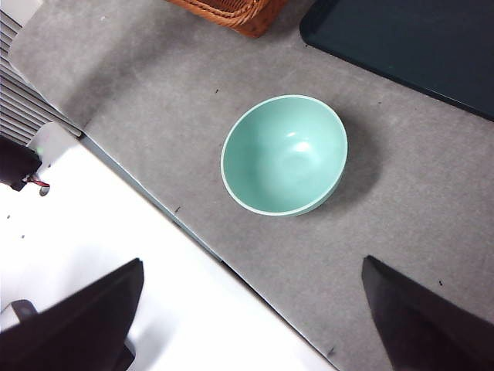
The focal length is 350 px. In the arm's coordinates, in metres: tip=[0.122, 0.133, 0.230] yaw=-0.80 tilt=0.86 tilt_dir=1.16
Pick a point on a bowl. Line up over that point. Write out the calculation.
Bowl: at (283, 154)
Spot straight below the gripper: (350, 309)
Offset right in the picture ≈ -0.051 m
Offset up in the picture ≈ 0.156 m
Picture right, in the arm's axes = (cos(yaw), sin(yaw)) = (cos(-0.80), sin(-0.80)) = (0.697, -0.717)
Picture up, in the arm's axes = (-sin(yaw), cos(yaw)) = (0.717, 0.697)
Move = offset right × picture right + offset up × picture up = -0.051 × (0.697, -0.717) + 0.156 × (0.717, 0.697) = (0.076, 0.145) m
Goal = tip + move = (0.122, 0.133) + (0.076, 0.145) = (0.198, 0.278) m
Distance to move = √(0.076² + 0.145²) = 0.164 m
Lined up already (within 0.02 m)? 0.164 ≥ 0.02, so no
